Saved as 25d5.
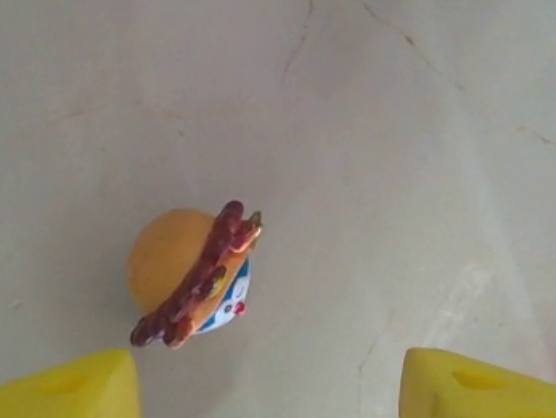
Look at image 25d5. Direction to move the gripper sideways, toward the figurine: left.
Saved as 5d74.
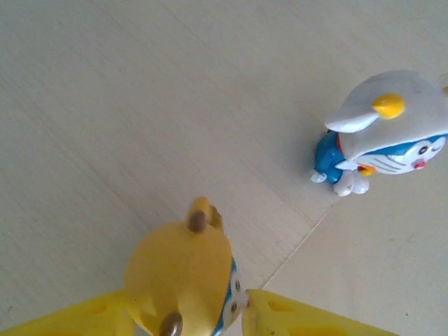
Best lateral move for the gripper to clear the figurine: left.
